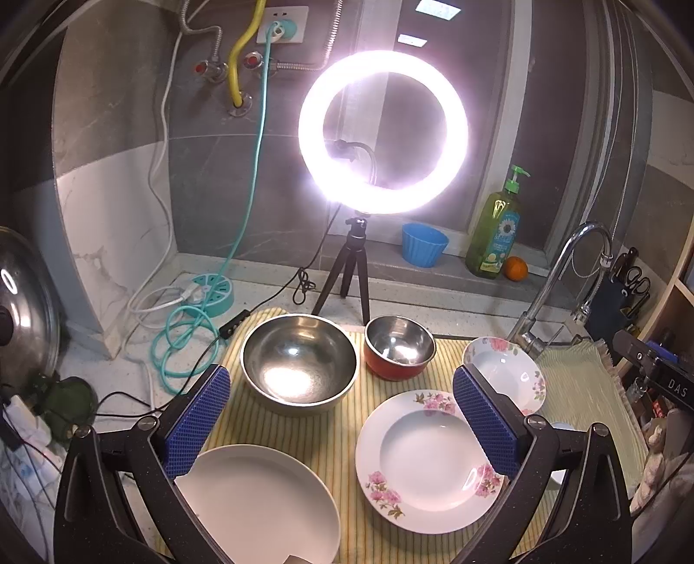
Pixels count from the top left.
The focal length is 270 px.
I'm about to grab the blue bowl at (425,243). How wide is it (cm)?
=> ~9.5 centimeters
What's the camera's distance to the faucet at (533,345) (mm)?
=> ~439 millimeters
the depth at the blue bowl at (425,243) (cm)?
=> ~54.1 centimeters
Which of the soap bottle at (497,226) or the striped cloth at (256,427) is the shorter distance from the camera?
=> the striped cloth
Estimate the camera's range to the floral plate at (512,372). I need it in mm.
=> ~407 millimeters
